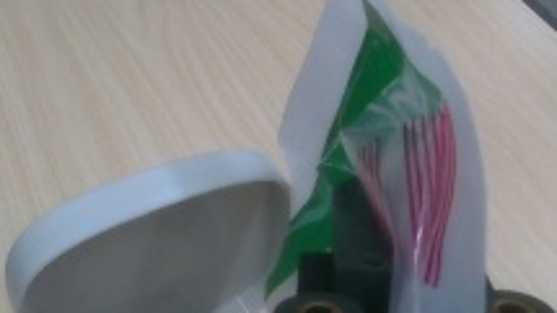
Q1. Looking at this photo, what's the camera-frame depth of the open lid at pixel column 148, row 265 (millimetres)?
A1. I'd estimate 139 millimetres.

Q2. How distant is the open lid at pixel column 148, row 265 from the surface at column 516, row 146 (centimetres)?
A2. Best guess: 33.6 centimetres.

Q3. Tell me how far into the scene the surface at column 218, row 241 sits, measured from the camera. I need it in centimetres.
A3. Roughly 14.7 centimetres from the viewpoint.

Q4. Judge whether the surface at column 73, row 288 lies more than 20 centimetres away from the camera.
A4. no

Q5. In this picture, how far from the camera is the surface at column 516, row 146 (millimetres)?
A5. Maybe 402 millimetres.

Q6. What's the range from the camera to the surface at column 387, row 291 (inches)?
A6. The camera is 3.1 inches from the surface at column 387, row 291.

